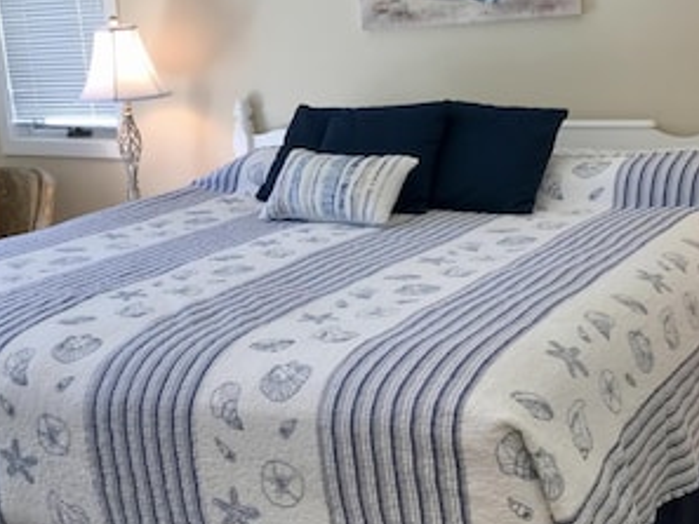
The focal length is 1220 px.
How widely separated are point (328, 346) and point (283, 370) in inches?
4.6

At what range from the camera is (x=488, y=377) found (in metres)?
1.98

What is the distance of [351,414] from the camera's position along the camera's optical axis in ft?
6.50

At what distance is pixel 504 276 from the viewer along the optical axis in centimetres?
266

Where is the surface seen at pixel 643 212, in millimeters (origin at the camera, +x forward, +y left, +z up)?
(3235, -777, 130)

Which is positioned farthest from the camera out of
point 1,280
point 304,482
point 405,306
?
point 1,280

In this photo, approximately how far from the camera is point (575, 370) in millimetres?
2099

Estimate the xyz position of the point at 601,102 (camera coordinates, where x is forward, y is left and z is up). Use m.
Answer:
(3.69, -0.76, 0.48)

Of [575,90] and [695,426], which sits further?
[575,90]

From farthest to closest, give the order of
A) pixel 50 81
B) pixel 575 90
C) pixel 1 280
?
pixel 50 81, pixel 575 90, pixel 1 280

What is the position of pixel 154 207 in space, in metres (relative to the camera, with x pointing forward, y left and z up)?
(3.77, 0.60, 0.17)

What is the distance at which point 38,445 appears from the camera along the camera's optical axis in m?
2.29

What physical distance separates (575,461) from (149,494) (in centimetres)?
76

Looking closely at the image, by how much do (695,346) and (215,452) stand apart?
44.5 inches

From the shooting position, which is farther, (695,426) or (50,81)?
(50,81)

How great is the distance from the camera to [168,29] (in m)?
4.40

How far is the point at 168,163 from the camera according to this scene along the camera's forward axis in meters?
4.55

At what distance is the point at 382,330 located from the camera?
89.8 inches

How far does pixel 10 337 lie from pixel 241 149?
192 cm

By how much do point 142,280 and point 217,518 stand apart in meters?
0.85

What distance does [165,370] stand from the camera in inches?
86.9

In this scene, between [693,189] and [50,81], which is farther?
[50,81]

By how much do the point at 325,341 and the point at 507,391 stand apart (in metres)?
0.42
